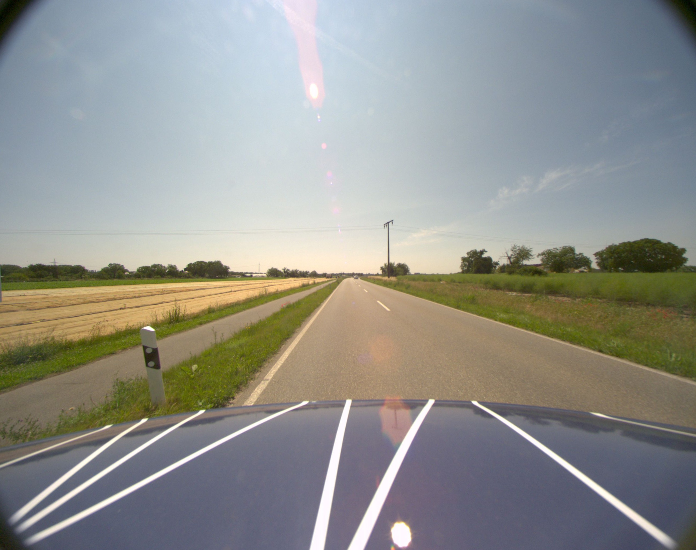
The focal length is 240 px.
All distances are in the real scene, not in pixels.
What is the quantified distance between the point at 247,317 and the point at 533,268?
190ft

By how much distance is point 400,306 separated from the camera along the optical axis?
1253 centimetres

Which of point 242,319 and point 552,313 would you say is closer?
point 552,313

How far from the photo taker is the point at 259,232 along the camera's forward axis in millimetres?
41935

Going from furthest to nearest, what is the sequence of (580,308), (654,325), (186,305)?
(186,305)
(580,308)
(654,325)

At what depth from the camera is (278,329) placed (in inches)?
296

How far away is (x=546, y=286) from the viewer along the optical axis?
20.4 meters

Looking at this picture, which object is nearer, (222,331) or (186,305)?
(222,331)

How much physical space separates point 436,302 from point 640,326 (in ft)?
24.9

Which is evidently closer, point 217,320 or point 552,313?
point 552,313

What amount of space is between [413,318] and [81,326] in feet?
55.5

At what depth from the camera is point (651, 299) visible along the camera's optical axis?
1240 centimetres

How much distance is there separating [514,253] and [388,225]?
41.7 metres

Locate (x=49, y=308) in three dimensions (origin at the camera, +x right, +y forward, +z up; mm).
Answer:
(-28026, 22839, -2896)

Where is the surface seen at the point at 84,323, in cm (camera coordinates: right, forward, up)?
(-1456, 1346, -254)

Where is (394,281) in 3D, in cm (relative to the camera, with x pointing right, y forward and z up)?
(694, 3775, -58)

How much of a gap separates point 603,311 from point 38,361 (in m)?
18.2

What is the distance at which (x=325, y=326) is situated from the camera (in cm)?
806

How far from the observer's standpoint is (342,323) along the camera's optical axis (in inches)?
338

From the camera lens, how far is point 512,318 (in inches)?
352

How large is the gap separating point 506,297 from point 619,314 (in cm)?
564

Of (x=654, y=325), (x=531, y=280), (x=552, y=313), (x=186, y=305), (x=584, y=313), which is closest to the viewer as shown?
(x=654, y=325)

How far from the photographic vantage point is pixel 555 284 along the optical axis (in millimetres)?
20148
